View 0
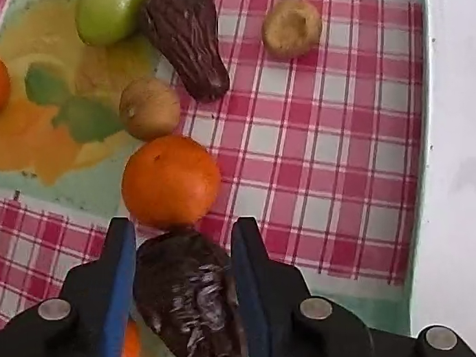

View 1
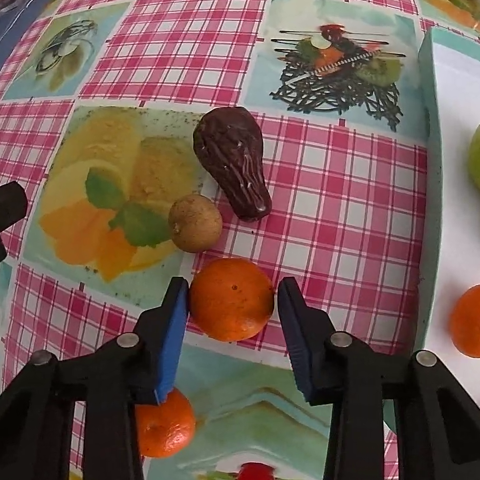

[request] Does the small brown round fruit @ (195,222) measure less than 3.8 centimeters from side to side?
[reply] Yes.
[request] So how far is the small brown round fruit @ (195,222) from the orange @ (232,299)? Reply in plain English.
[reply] The distance of the small brown round fruit @ (195,222) from the orange @ (232,299) is about 3.6 centimeters.
